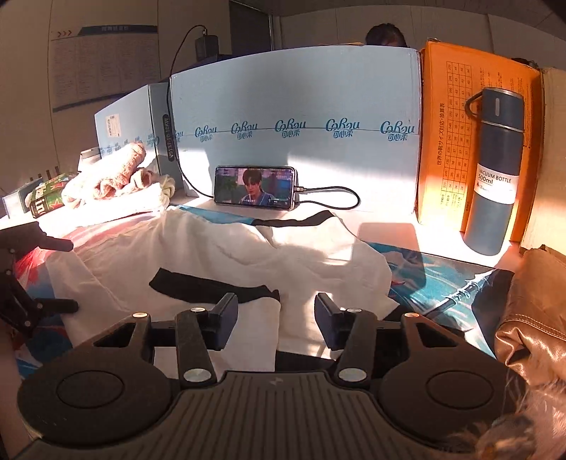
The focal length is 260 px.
If a detector's box for the grey vacuum bottle @ (496, 182) landed squarely on the phone @ (268, 187), is the box displaced to the left or right of where it belongs? Format: JSON
Answer:
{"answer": "left"}
If you trim the photo inward from its right edge, which gets cut off first, the grey vacuum bottle @ (496, 182) or the phone @ (268, 187)? Format: JSON
Answer:
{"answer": "the grey vacuum bottle"}
If the gripper always grabs whichever remaining object is closest to the camera, would it grab the grey vacuum bottle @ (496, 182) earlier than the phone @ (268, 187)? Format: JSON
Answer:
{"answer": "yes"}
If a depth map placed the phone @ (268, 187) at the distance where the grey vacuum bottle @ (496, 182) really is, would the mapped distance for the phone @ (268, 187) be too low or too high? Format: JSON
Answer:
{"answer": "too low"}
